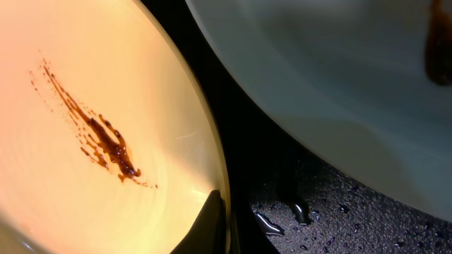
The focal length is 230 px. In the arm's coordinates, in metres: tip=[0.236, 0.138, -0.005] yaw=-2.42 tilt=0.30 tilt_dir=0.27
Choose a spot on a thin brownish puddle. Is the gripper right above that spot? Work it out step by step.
Thin brownish puddle: at (104, 148)
Going straight down, the gripper lands at: (225, 205)
Error right in the image ≈ -0.058 m
Error up in the image ≈ 0.020 m
Image right, in the arm's axes = (cos(yaw), sin(yaw)) = (cos(-2.42), sin(-2.42)) = (-0.751, -0.661)
Image up, in the arm's axes = (-sin(yaw), cos(yaw)) = (0.661, -0.751)
Move = error right * image right + error up * image up = -0.058 * (-0.751, -0.661) + 0.020 * (0.661, -0.751) = (0.057, 0.023) m
New position = tip + move = (0.236, 0.138) + (0.057, 0.023) = (0.293, 0.161) m
Length of the move = sqrt(0.057^2 + 0.023^2) = 0.061 m
Lined up (within 0.02 m)? 0.061 >= 0.02, so no
